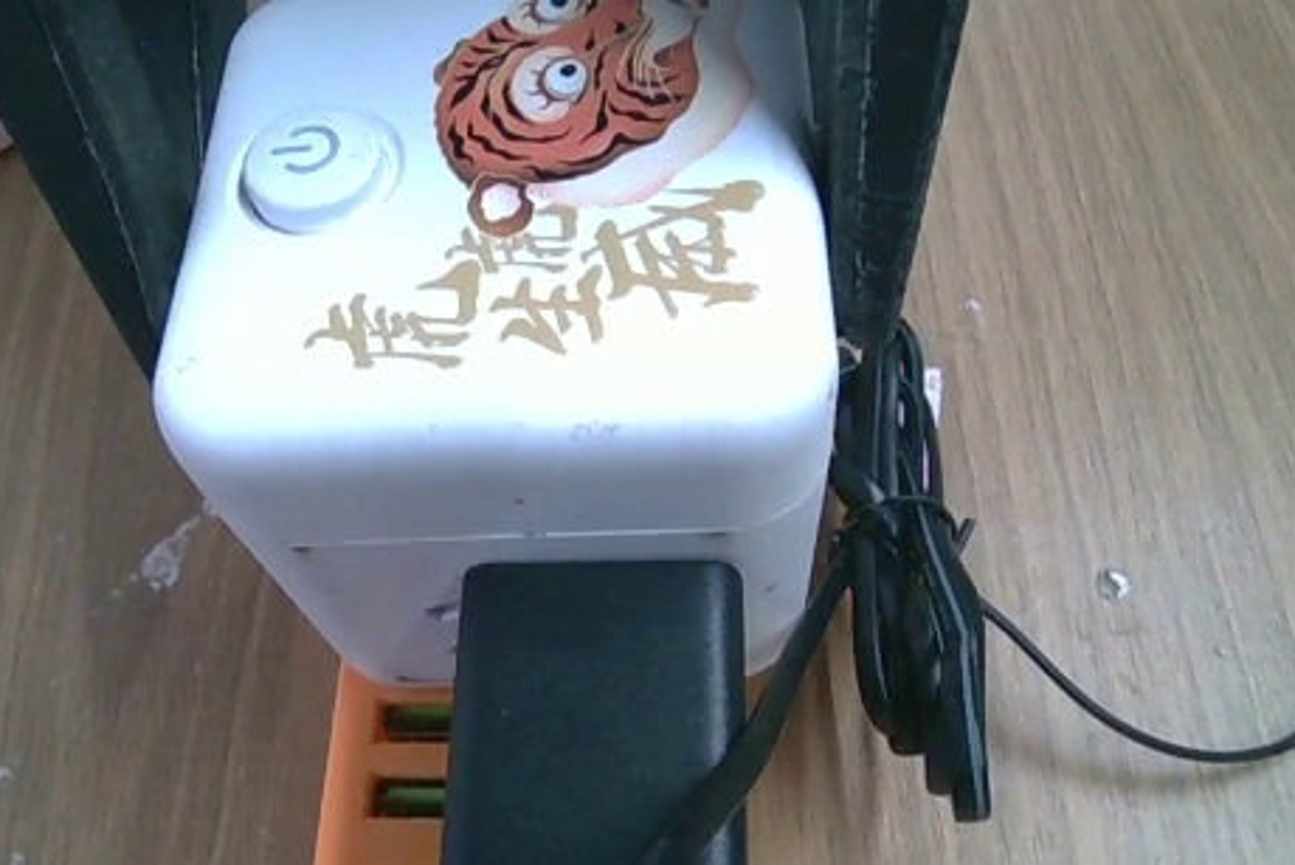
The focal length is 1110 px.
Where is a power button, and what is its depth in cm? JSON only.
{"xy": [319, 162], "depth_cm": 9.5}
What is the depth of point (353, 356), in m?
0.087
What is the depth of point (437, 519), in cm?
9.4
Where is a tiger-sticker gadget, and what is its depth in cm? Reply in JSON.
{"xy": [586, 97], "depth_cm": 9.7}
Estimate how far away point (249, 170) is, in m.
0.096
